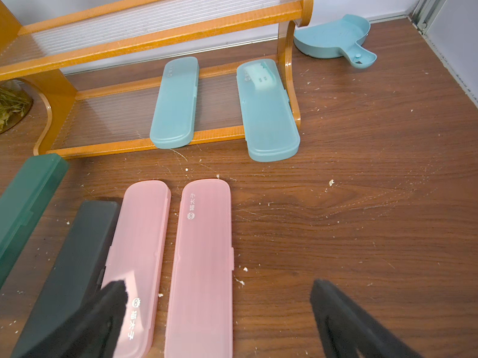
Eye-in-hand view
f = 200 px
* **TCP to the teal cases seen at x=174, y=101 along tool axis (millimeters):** 347
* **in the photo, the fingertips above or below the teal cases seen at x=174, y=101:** below
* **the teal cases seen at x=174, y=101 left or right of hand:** left
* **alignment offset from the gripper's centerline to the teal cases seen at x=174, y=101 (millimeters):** left: 69, up: 35
